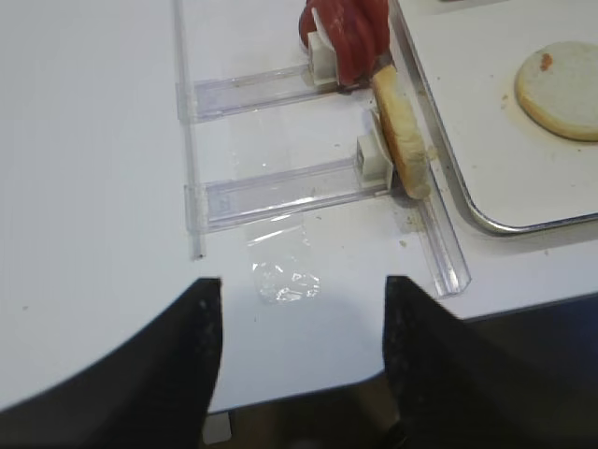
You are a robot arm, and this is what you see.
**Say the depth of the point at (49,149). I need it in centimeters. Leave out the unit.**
38

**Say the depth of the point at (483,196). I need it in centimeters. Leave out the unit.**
33

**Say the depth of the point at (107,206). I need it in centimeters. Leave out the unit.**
36

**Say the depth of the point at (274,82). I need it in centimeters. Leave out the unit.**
40

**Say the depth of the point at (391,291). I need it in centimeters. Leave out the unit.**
11

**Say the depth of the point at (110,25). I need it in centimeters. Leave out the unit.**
44

